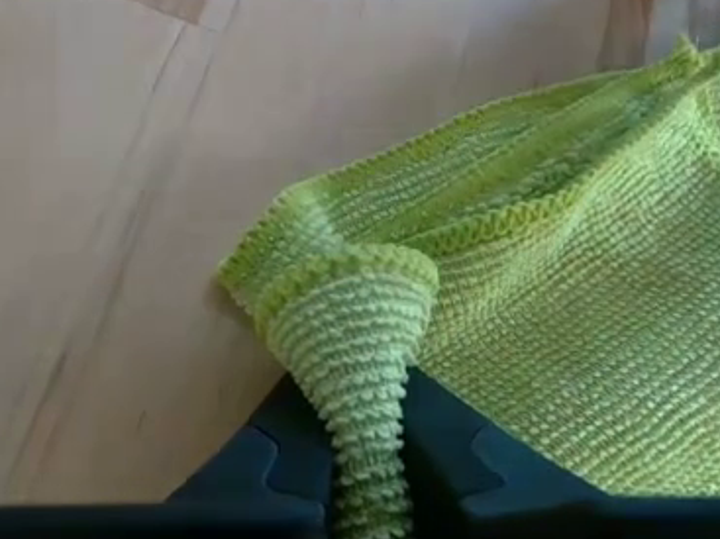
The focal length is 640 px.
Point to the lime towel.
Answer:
(344, 328)

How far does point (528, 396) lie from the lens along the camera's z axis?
11.4 centimetres

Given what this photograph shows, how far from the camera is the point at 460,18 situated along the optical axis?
121 millimetres

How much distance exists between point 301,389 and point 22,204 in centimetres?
5.1

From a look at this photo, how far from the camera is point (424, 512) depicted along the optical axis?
0.227 ft

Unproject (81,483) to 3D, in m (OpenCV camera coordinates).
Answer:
(-0.040, 0.031, 0.087)

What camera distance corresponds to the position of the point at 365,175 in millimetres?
110

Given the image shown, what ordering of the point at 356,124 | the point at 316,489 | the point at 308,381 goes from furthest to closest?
the point at 356,124
the point at 308,381
the point at 316,489

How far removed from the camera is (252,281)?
0.10 meters

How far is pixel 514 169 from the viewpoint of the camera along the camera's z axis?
0.12 meters

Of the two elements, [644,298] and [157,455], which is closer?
[157,455]

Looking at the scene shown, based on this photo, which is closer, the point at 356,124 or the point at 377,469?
the point at 377,469

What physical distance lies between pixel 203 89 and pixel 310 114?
19 millimetres

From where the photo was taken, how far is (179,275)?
3.80 inches

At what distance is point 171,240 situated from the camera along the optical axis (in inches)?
3.82

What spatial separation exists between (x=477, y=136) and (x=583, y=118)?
23mm

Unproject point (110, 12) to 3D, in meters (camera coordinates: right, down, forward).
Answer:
(-0.041, -0.043, 0.100)

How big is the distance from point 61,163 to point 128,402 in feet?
0.12
